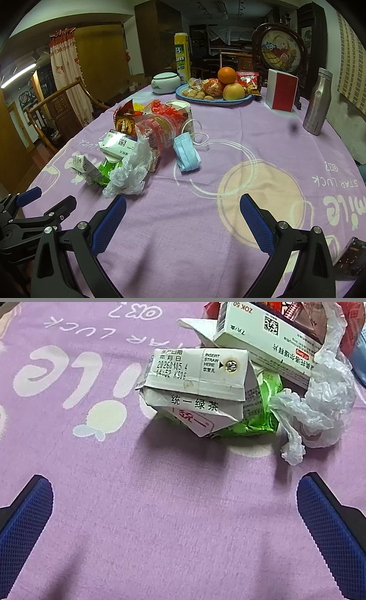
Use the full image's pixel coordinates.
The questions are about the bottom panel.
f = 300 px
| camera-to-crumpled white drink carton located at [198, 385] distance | 151 mm |
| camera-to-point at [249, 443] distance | 209 mm |
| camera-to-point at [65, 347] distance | 268 mm |
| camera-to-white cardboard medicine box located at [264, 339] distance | 195 mm |
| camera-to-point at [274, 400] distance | 185 mm |
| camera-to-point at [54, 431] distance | 217 mm |
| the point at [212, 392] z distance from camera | 150 mm |
